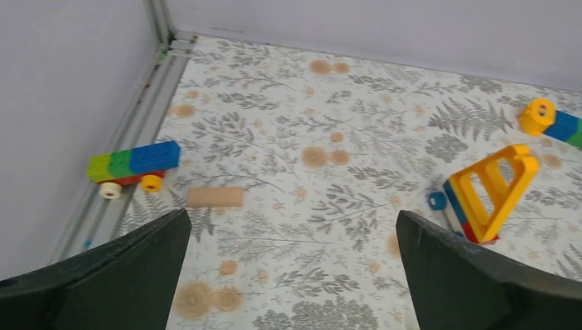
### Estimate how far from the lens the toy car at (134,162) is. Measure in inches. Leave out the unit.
18.7

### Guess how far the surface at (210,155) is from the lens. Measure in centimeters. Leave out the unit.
54.3

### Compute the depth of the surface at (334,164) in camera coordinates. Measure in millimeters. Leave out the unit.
549

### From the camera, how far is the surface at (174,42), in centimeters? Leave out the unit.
69.5

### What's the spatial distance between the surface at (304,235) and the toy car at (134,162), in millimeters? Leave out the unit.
245

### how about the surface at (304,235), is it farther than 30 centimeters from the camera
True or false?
True

